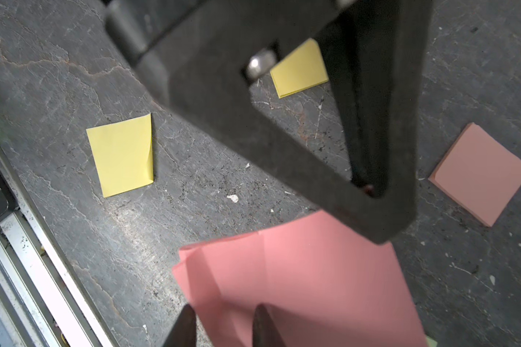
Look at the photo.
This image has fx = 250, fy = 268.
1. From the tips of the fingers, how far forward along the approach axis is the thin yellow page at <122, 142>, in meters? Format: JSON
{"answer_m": 0.208}
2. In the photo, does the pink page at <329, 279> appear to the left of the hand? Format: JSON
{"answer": false}
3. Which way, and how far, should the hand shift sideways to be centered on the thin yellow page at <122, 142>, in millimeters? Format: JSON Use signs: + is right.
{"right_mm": -124}
